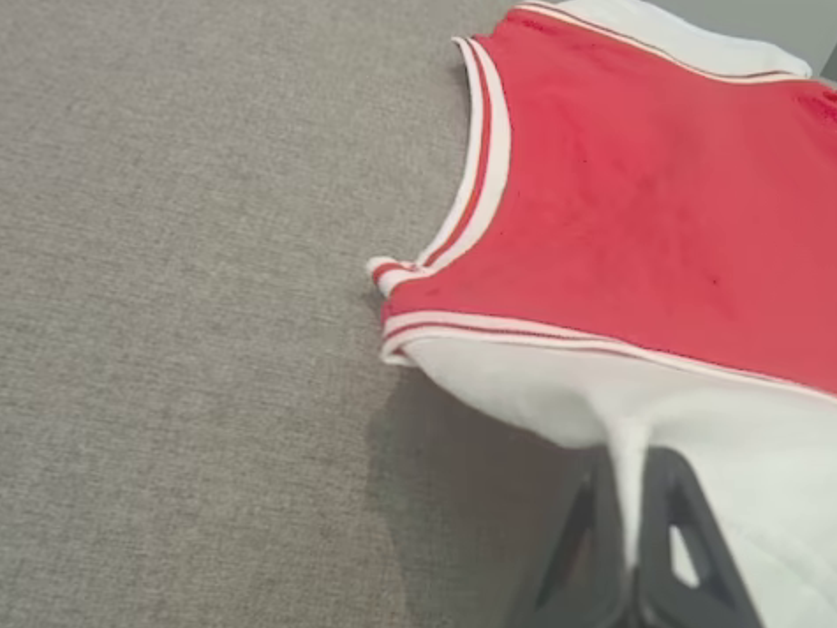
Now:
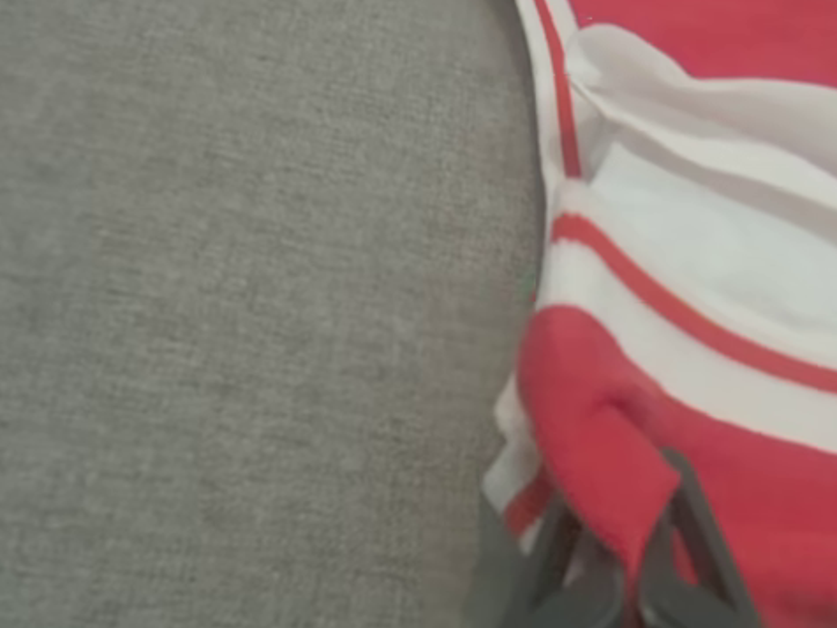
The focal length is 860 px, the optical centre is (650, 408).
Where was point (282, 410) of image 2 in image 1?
[364, 475]
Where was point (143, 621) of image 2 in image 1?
[290, 592]
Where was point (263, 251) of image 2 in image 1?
[350, 379]
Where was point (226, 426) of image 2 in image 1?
[332, 484]
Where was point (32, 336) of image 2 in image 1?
[219, 429]
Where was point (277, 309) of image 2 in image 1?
[359, 415]
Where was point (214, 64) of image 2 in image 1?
[314, 257]
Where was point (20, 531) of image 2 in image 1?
[220, 540]
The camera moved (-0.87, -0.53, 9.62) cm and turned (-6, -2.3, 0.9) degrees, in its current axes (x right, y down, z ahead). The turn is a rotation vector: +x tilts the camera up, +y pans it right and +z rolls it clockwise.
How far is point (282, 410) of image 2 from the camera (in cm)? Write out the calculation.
Same point in image 1: (364, 475)
Lens distortion: small
With the camera's turn undone = (364, 475) rotated by (6, 2.3, -0.9) degrees = (403, 389)
Disparity in x = 403 - 282 = 121 px
Pixels from centre = 403 - 650 = -247 px
Depth = (focal length × move right - pixels from centre × move ahead) / disparity = (860 × (-0.87) - (-247) × 9.62) / 121 = (-748.2 - (-2376.14)) / 121 = 1627.94 / 121 = 13.5 cm
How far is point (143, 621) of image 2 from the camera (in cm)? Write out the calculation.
Same point in image 1: (290, 592)
Lens distortion: too large to triangulate
Depth ≈ 11.4 cm
